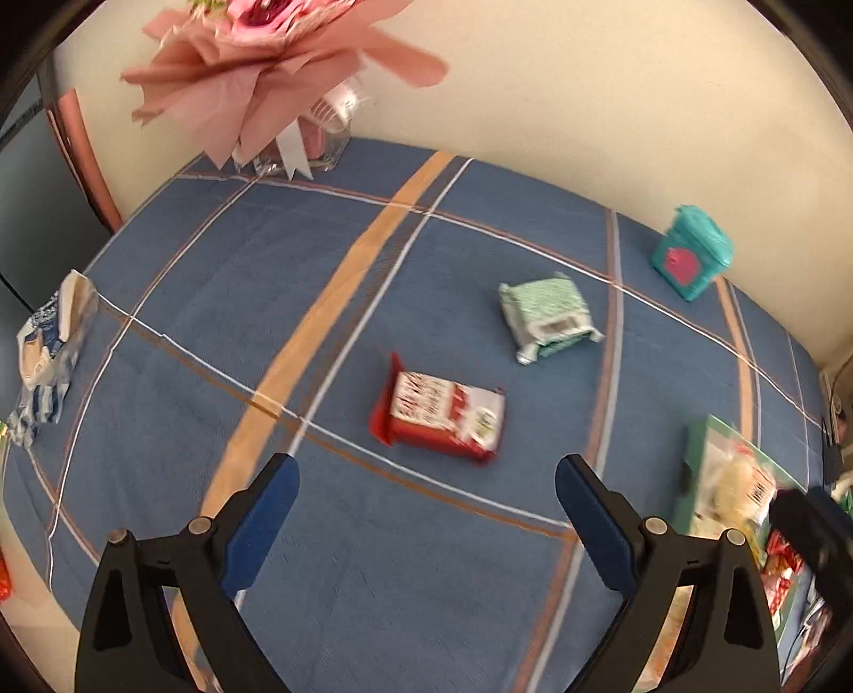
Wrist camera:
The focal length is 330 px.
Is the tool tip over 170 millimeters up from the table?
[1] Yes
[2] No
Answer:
2
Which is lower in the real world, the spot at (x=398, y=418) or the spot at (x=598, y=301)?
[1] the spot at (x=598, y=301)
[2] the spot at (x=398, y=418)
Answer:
1
